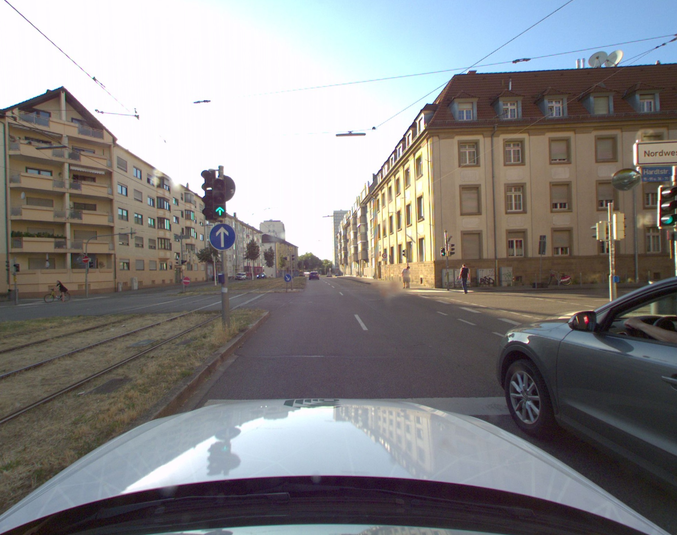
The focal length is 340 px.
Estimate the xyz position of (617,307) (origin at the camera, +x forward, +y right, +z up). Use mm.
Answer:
(2626, 1978, -286)

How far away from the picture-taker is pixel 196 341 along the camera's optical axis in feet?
21.9

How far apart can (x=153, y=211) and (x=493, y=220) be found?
3959 centimetres

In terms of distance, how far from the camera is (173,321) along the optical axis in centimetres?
1009

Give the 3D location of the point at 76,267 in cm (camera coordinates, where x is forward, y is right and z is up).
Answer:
(2920, -2440, -2)

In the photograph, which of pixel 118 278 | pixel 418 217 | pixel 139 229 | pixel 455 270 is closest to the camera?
pixel 455 270

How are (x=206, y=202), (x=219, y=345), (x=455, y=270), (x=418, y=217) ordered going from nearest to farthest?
(x=219, y=345)
(x=206, y=202)
(x=455, y=270)
(x=418, y=217)

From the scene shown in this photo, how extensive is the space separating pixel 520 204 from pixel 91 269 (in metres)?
37.8

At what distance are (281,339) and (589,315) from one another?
18.9 feet

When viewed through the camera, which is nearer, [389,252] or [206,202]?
[206,202]

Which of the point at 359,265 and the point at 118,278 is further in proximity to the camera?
the point at 359,265

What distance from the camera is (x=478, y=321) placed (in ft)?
32.9

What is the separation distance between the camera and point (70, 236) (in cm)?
3074

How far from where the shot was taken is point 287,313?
11.8 meters

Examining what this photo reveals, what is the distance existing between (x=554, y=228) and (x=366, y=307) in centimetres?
1969

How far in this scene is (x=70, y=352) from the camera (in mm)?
6064

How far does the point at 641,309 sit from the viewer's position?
97.0 inches

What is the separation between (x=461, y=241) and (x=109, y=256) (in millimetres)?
33625

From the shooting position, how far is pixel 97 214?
101 feet

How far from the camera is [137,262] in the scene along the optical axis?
38210 mm

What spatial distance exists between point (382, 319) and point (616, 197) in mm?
25666

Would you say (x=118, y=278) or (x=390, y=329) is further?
(x=118, y=278)

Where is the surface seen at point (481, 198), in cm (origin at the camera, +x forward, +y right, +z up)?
(2605, 1037, 498)
